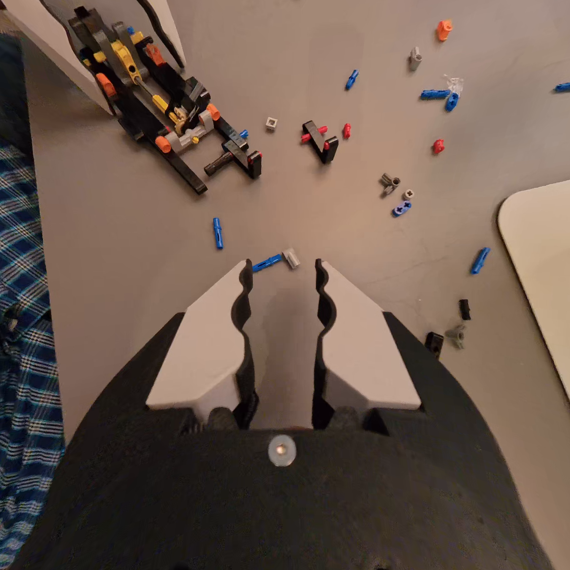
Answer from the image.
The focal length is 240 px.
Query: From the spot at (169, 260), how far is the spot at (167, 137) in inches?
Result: about 3.6 inches
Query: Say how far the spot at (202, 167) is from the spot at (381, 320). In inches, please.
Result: about 7.3 inches
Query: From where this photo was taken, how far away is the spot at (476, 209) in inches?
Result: about 7.9 inches
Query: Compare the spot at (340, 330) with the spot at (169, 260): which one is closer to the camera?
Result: the spot at (340, 330)
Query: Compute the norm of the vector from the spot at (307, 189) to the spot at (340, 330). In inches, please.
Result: about 5.8 inches
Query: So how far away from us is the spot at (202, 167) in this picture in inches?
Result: about 7.7 inches
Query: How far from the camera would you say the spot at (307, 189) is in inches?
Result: about 7.8 inches
